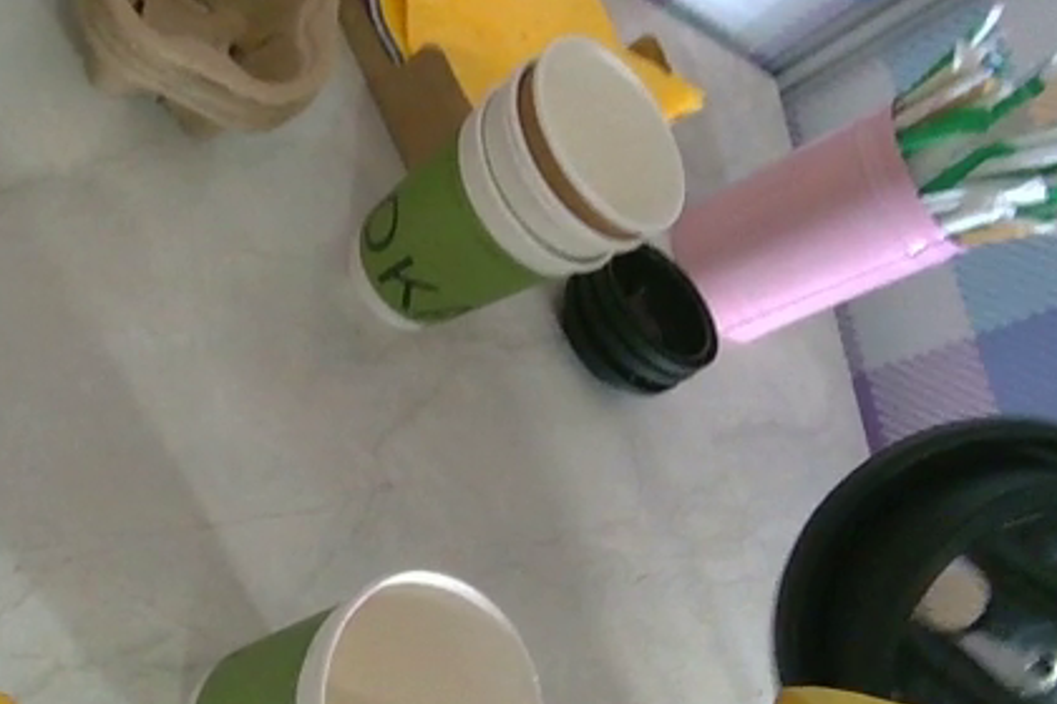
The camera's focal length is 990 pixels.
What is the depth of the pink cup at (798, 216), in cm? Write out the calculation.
Real span ≈ 9.7 cm
Edge pixels: (773, 167), (841, 302)
Apparent span = √((841 - 773)² + (302 - 167)²) = 151 px
Depth = focal length × real span / apparent span = 990 × 9.7 / 151 = 63.6 cm
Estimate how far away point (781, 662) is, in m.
0.192
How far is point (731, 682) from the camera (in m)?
0.561
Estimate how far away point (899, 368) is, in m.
0.818
